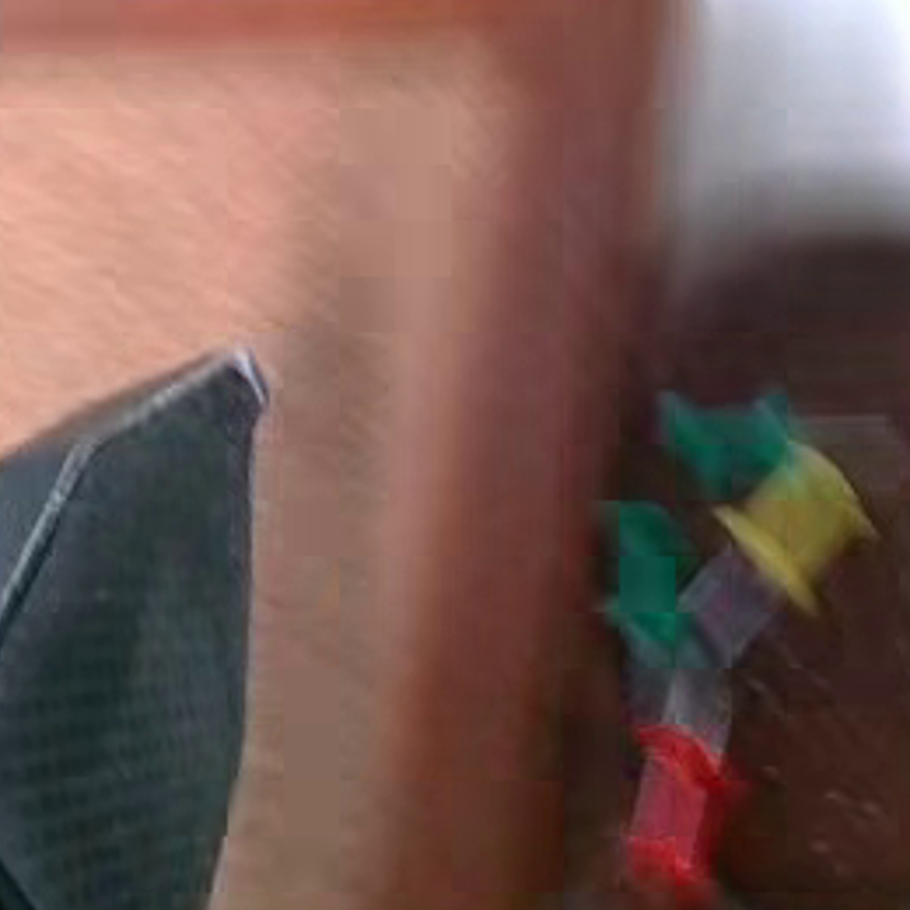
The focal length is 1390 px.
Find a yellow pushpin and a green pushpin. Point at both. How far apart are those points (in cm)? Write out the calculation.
Yellow pushpin: pixel (799, 519), depth ≈ 16.1 cm
Green pushpin: pixel (729, 449), depth ≈ 16.5 cm
Difference in the image plane ≈ 1.1 cm
Depth difference = 16.5 - 16.1 = 0.4 cm
Straight-line distance = √(difference in the image plane² + depth difference²) = √(1.1² + 0.4²) = 1.2 cm
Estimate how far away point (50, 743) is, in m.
0.068
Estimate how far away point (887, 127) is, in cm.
18.5
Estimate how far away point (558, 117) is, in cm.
18.5
